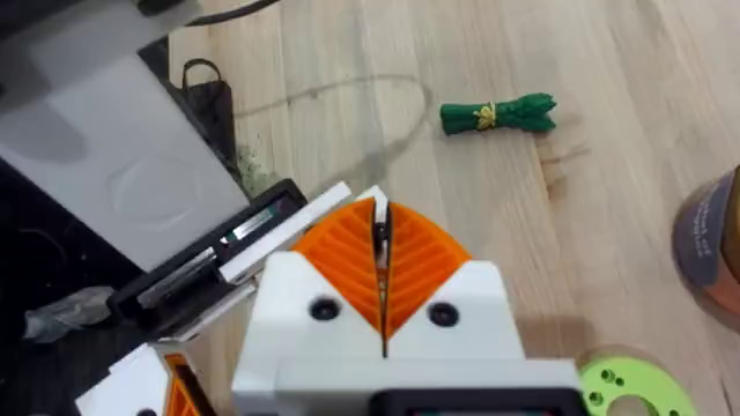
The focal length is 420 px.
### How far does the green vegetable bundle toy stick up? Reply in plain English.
It stands 1 inch high.

